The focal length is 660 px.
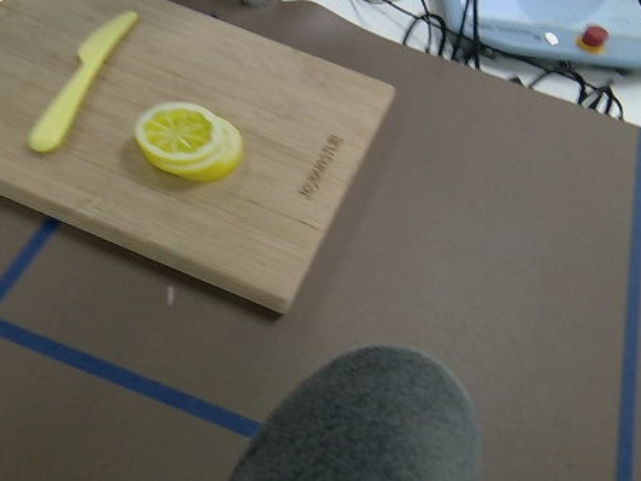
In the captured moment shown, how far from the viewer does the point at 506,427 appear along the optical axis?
40.1 centimetres

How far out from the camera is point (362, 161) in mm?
514

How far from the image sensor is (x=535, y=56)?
0.779m

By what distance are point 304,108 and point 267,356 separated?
0.211m

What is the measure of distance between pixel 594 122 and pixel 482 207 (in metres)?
0.171

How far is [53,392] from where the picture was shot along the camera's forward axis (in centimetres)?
36.5

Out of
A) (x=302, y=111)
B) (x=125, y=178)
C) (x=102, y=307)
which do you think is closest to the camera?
(x=102, y=307)

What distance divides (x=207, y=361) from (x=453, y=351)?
157mm

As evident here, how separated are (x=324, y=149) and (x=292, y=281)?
0.401 feet

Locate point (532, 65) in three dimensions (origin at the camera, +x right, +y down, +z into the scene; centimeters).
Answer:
(25.1, -20.6, 77.8)

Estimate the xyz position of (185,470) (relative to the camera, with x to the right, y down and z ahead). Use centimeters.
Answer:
(-7.3, 12.4, 35.3)

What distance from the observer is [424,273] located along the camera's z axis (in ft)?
1.509

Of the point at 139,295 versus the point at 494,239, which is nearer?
the point at 139,295

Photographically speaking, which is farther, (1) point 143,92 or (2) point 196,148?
(1) point 143,92

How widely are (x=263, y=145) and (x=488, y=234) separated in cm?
18.0

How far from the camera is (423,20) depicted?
2.634ft

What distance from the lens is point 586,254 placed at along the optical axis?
0.497 meters

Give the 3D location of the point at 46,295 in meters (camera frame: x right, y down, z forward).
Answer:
(-0.168, 0.034, 0.399)

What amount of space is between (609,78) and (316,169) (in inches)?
19.70

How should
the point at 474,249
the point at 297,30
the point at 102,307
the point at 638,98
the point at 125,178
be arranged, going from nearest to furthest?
the point at 102,307
the point at 125,178
the point at 474,249
the point at 297,30
the point at 638,98

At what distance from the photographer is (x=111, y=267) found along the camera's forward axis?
1.372 feet

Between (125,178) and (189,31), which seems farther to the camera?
(189,31)

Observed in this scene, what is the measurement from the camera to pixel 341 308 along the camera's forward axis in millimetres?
430
